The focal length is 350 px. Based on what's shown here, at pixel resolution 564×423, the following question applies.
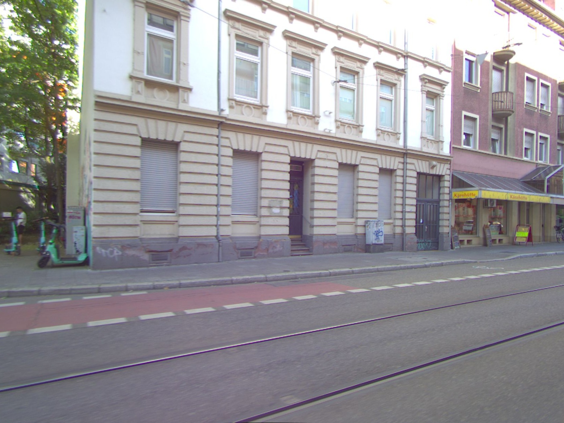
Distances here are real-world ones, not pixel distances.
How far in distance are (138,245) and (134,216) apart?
0.79 m

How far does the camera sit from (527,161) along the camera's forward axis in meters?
22.1

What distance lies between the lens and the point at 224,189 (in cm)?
1117

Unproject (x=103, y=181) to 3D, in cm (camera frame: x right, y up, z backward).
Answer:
(-479, 76, -915)

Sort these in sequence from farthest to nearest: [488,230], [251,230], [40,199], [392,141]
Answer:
[40,199] → [488,230] → [392,141] → [251,230]

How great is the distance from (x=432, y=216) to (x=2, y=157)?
33002 millimetres

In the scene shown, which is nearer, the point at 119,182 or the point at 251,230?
the point at 119,182

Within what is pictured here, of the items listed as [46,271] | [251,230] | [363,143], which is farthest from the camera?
[363,143]

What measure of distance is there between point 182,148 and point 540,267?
11.7 meters

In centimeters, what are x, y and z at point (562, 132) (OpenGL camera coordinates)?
(1932, 524, -2474)

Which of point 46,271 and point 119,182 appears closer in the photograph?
point 46,271

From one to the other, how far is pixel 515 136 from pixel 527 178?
2.55 metres

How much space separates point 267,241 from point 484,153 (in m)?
14.4

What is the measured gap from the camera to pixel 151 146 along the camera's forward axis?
10.1 metres

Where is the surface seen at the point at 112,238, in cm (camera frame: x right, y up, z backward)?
(-463, -72, -928)

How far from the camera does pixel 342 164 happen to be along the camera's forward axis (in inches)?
562

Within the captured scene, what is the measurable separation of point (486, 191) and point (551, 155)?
11.3 m

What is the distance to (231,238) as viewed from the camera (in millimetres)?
11384

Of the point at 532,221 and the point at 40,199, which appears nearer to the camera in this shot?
the point at 532,221

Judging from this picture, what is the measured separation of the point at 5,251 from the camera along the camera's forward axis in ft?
37.5

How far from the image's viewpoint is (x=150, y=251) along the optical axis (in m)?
9.82

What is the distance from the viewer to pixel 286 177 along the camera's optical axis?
40.9 feet

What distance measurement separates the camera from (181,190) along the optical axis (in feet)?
33.8
